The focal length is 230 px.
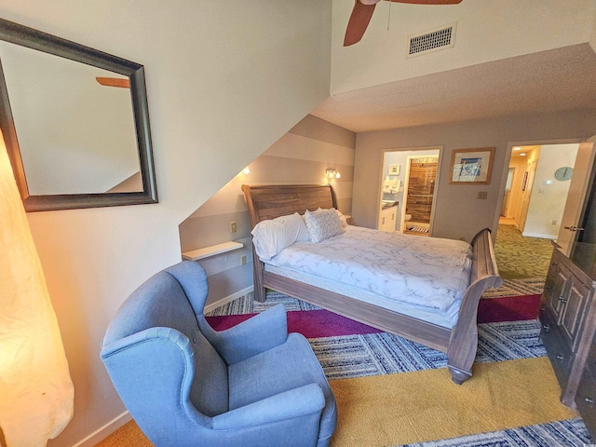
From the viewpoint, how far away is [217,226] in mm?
2572

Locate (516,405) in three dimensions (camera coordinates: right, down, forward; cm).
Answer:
(144, 120, 151)

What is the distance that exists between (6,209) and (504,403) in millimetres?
2776

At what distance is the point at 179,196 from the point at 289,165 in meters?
2.07

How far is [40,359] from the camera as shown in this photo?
90cm

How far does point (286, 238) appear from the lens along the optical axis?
8.75 feet

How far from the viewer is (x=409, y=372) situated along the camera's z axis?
5.87 ft

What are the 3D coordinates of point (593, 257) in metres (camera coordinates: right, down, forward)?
(2.08, 0.24, 1.62)

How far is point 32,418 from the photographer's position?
2.95 ft

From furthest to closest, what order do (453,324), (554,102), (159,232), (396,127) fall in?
(396,127) → (554,102) → (453,324) → (159,232)

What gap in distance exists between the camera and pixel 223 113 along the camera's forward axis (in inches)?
63.6

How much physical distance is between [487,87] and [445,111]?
91 centimetres

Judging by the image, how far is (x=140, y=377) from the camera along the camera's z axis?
77cm

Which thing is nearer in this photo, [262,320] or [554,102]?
[262,320]

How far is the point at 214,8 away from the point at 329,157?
2.90 meters

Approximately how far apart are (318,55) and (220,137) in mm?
1630

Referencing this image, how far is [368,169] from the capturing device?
4859 mm

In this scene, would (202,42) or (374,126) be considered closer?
(202,42)

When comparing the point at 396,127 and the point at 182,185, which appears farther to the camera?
the point at 396,127

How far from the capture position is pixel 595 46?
1.55 meters

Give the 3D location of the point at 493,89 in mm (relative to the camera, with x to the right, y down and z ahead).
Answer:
(2107, -1443, 2482)

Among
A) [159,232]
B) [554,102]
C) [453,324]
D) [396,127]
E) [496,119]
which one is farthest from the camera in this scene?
[396,127]

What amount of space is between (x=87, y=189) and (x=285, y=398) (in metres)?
1.34
